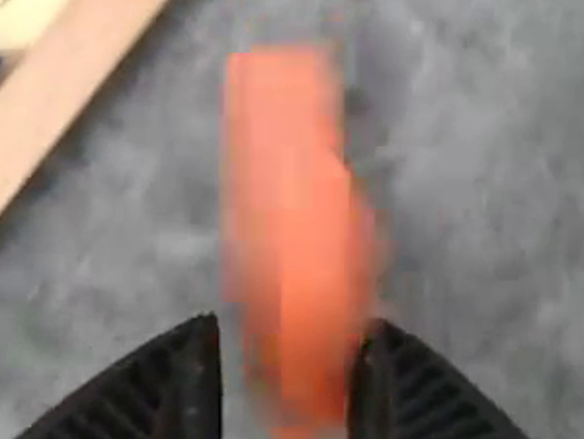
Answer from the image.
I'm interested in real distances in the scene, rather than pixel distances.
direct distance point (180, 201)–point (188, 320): 0.018 meters
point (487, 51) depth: 0.133 meters
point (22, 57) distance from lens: 0.121 meters
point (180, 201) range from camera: 0.132 meters
